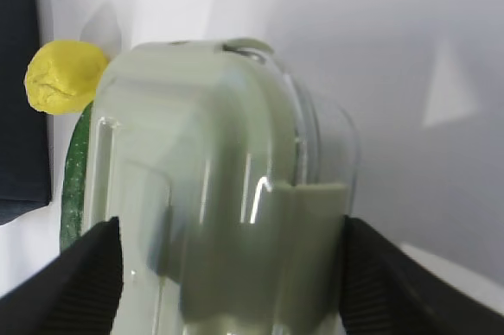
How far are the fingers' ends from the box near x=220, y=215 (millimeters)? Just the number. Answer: 20
